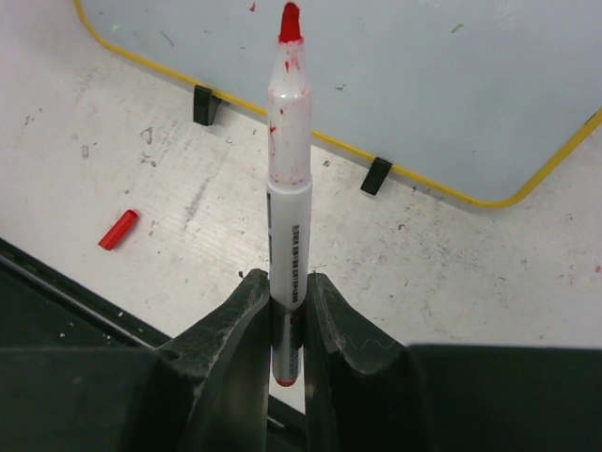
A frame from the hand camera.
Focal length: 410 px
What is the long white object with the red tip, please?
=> A red marker
What is the depth value of point <374, 134> in mm? Digits only.
=> 279
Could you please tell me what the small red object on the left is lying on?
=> It is lying on a white, scuffed surface.
Checking: how far is the white marker seen at <290, 170> from my camera right now in mm? Digits only.
=> 84
depth of point <398, 189>
[mm] Digits only.
=> 322
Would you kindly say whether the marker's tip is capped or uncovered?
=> The marker's tip is uncovered.
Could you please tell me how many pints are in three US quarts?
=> There are six pints in three US quarts.
What's the z-distance of point <519, 82> from the camera in mm? Digits only.
=> 213
